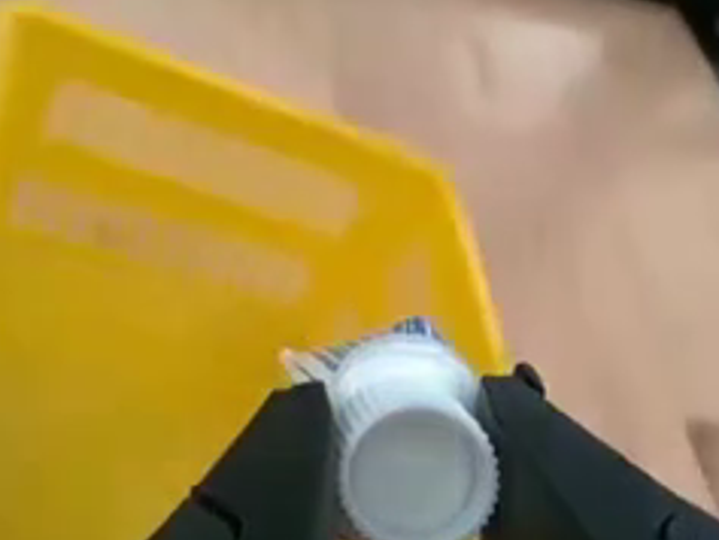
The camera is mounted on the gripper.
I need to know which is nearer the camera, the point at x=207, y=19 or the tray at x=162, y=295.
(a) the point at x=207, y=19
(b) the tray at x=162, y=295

b

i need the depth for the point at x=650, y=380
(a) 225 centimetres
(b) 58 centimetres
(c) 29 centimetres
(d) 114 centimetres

c

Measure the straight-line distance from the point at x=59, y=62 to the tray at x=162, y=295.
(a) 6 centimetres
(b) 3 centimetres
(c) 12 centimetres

a

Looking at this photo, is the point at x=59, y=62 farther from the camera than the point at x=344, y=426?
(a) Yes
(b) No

a

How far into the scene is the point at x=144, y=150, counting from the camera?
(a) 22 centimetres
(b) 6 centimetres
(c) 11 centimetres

a

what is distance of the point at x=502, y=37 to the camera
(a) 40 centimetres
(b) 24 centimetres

a

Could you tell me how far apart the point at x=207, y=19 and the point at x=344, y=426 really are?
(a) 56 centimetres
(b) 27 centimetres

b

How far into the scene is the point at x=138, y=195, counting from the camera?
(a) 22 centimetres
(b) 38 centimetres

a

